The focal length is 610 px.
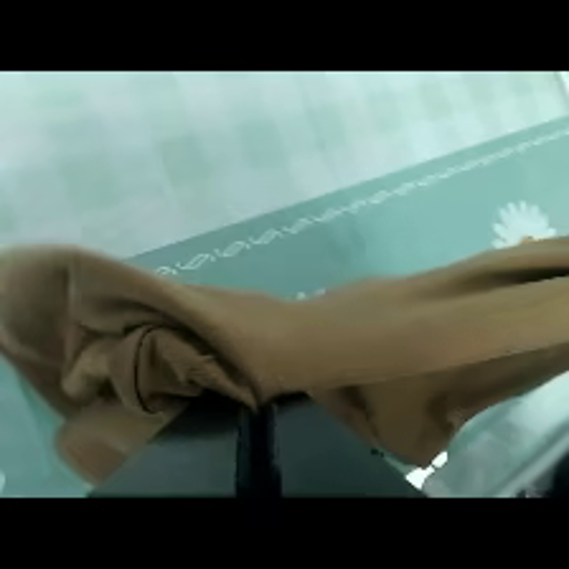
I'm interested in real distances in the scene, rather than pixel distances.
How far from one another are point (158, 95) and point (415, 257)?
277 millimetres

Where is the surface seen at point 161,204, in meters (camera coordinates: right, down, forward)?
(-0.078, -0.068, 0.459)

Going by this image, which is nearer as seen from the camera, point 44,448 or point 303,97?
point 44,448

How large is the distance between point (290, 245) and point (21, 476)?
10.57 inches

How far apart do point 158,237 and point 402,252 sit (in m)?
0.24

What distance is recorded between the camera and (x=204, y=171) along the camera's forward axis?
484mm

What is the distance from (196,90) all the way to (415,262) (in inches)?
10.05

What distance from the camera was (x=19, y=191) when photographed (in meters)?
0.41

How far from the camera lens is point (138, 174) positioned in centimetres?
45.5

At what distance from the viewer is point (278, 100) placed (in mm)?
535

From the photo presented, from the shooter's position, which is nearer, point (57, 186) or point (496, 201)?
point (57, 186)

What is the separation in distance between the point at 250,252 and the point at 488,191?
31.3 centimetres

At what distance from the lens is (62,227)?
418mm

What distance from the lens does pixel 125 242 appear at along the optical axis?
0.44 meters

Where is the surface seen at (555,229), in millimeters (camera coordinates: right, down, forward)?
(333, -74, 702)

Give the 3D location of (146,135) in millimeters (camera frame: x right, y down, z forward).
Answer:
(-91, -121, 464)

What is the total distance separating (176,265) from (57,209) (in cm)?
9.2

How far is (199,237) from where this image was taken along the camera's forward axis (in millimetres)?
470

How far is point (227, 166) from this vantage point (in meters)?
0.50

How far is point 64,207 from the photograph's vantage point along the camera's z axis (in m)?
0.42
